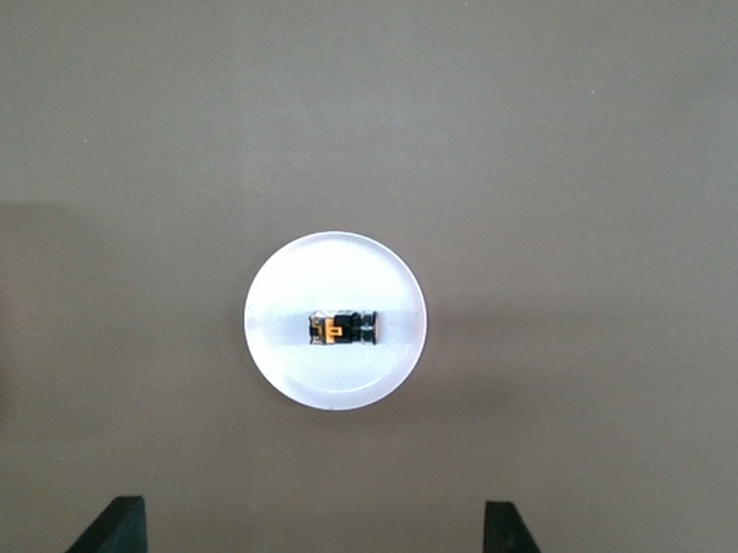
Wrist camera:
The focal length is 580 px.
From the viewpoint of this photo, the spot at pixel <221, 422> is 61.5 centimeters away.
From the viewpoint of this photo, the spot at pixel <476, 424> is 61.4 centimeters away.
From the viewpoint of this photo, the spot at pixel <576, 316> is 60.0 centimeters away.
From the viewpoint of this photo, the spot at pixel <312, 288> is 59.6 centimeters away.
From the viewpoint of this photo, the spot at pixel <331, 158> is 58.2 centimeters away.
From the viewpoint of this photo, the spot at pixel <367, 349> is 60.2 centimeters away.
